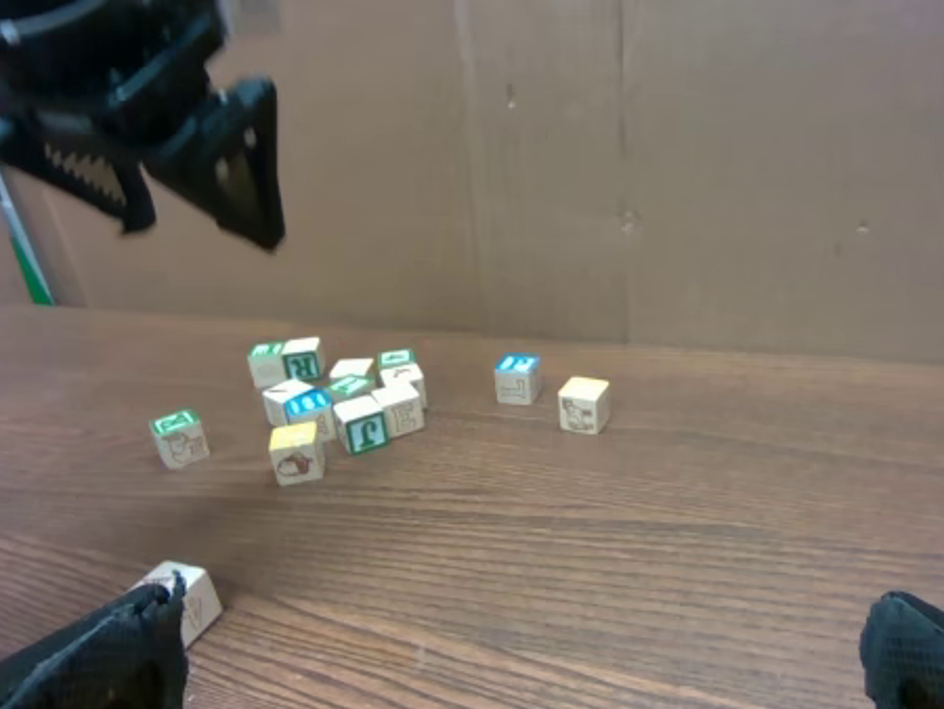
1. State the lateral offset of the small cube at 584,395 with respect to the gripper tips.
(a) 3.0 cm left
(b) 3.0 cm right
(b)
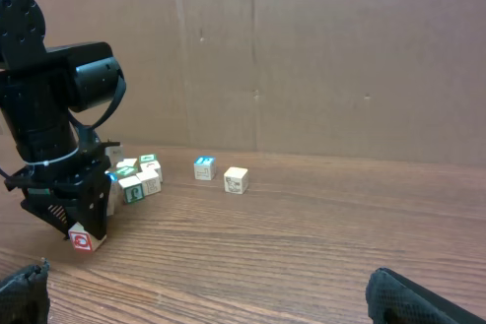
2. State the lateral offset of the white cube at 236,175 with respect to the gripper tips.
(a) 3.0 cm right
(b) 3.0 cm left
(a)
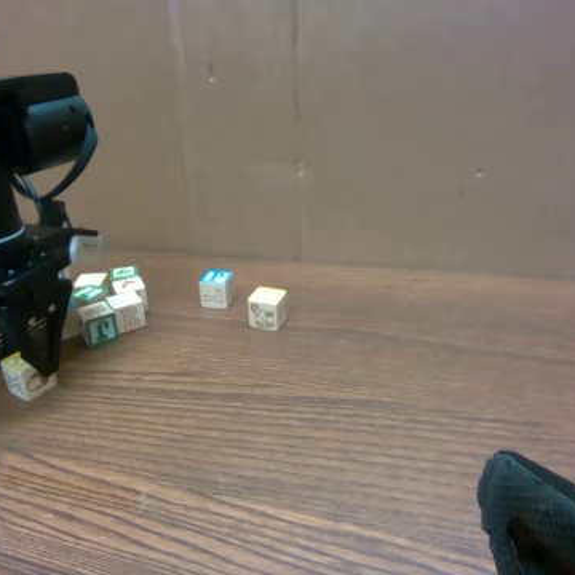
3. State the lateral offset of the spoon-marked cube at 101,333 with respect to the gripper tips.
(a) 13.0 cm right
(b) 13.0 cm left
(b)
